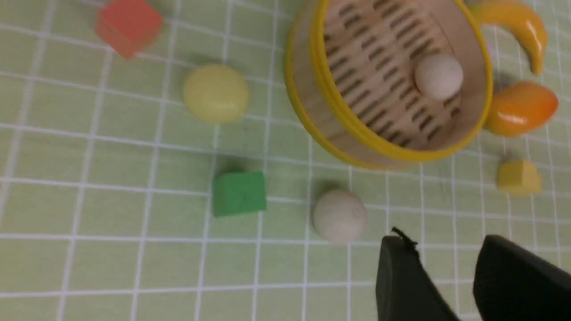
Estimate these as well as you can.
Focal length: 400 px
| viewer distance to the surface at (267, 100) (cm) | 38.3 |
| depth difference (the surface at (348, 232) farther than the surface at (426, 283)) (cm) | 27.1 |
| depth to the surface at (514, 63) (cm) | 57.4 |
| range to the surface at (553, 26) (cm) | 64.1 |
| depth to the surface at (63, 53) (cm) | 31.1 |
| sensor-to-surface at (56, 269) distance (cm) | 28.0 |
